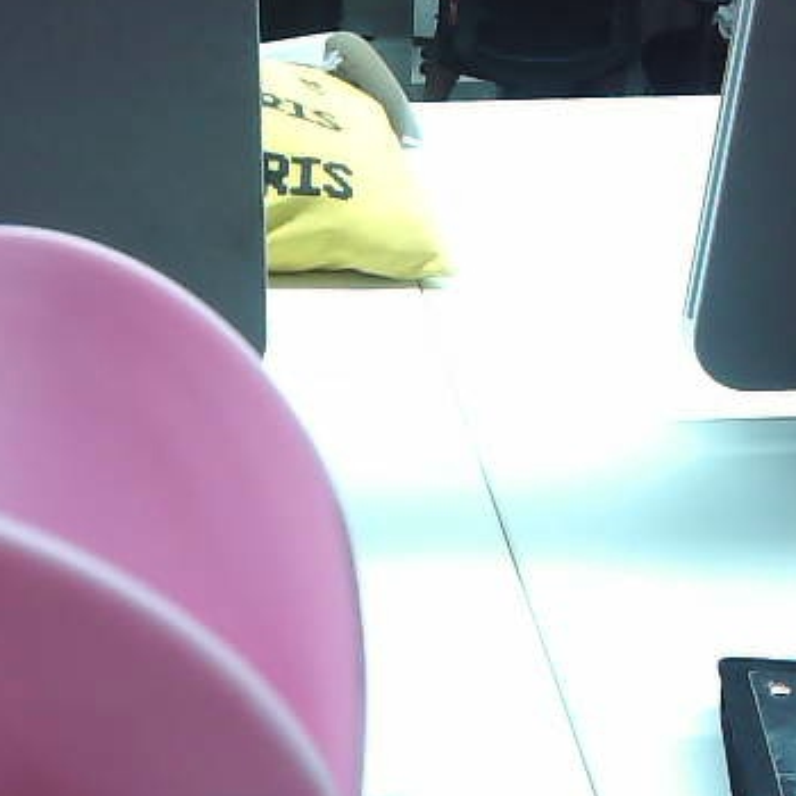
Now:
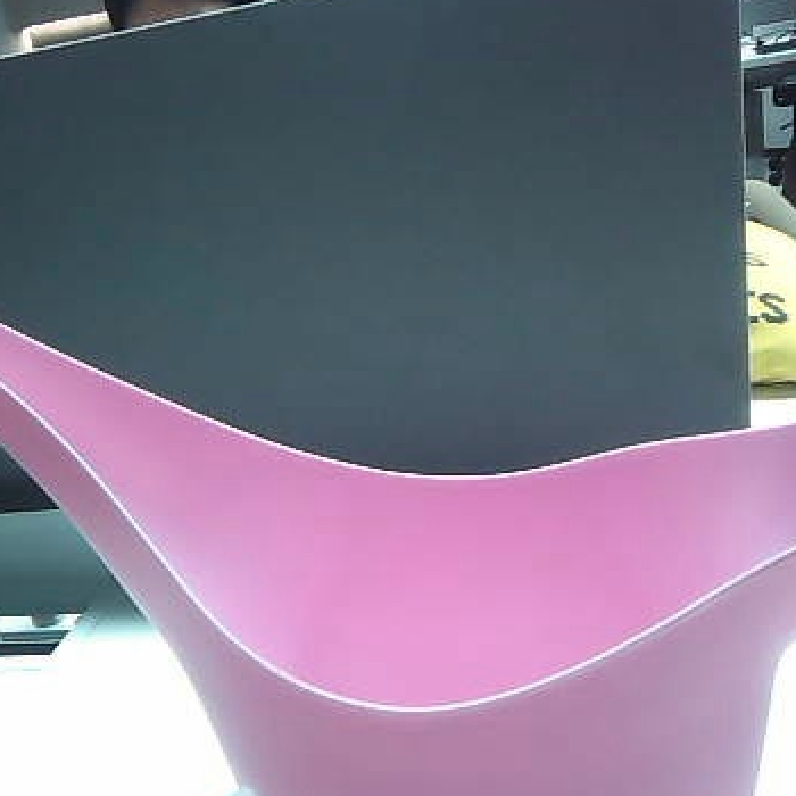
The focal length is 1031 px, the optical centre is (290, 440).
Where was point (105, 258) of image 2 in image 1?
out of view
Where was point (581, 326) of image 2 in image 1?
[45, 171]
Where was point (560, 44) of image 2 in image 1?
out of view
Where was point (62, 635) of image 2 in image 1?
out of view
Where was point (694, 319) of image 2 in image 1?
[193, 174]
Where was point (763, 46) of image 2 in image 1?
out of view
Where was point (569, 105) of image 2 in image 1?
out of view
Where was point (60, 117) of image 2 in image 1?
out of view
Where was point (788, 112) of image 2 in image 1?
out of view
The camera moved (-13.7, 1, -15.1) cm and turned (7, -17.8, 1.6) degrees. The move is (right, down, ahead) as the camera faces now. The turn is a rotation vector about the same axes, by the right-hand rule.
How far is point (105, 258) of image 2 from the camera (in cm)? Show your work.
Same point in image 1: out of view, so can't triangulate
Depth by eye ≈ 66.3 cm
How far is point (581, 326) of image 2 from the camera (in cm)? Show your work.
Same point in image 1: (45, 171)
Lens distortion: small
Without the rotation = (45, 171) rotated by (-7, 17.8, -1.6) degrees = (367, 310)
Shift in x = 367 − 581 = -214 px
Pixels from centre = 367 − 290 = 77 px
Depth = (focal length × move right − pixels from centre × move ahead) / shift = (1031 × (-13.7) − 77 × (-15.1)) / (-214) = (-14124.7 − (-1162.7)) / (-214) = -12962 / (-214) = 60.6 cm
